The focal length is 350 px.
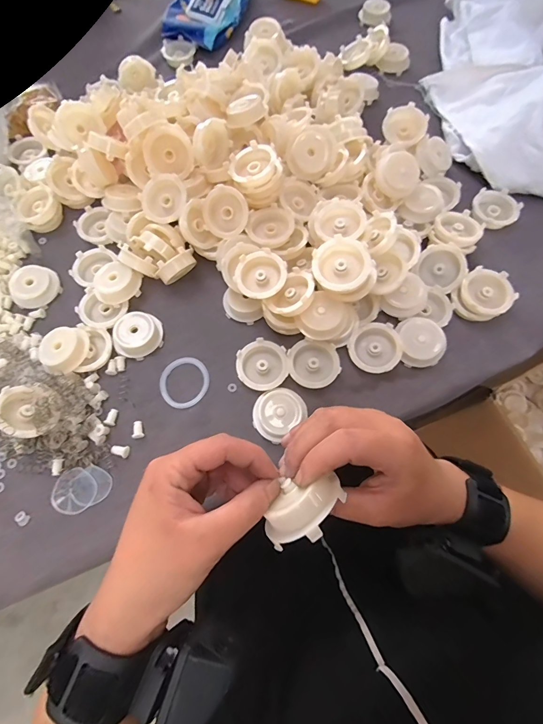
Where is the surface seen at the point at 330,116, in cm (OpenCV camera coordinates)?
(7.9, -32.9, 45.8)

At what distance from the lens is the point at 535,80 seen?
1.403 ft

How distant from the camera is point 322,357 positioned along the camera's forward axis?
385mm

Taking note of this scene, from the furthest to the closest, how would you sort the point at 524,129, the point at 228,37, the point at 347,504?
the point at 228,37 > the point at 524,129 > the point at 347,504

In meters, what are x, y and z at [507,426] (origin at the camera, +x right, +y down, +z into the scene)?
(0.432, 0.116, 0.656)

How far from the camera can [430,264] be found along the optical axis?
0.41m

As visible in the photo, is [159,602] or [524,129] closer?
[159,602]

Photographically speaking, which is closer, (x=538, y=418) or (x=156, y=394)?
(x=156, y=394)

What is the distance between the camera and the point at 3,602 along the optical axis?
1.045 ft

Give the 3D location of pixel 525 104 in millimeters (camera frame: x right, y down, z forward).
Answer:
(313, -317, 423)

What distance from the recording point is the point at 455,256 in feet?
1.28

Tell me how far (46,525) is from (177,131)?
0.43 metres

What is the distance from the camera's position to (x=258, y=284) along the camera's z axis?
1.238 ft

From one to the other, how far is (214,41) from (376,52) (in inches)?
10.42

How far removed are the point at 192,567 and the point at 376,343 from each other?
27.6cm

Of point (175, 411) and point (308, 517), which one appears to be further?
point (175, 411)

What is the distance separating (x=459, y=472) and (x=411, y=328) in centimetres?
16.2

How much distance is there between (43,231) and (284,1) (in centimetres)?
62.8

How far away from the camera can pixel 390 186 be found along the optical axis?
415 mm

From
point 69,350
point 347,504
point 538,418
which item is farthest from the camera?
point 538,418

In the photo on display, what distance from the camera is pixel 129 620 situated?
17.7cm

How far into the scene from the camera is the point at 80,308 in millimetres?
395

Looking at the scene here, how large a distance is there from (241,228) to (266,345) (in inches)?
5.38
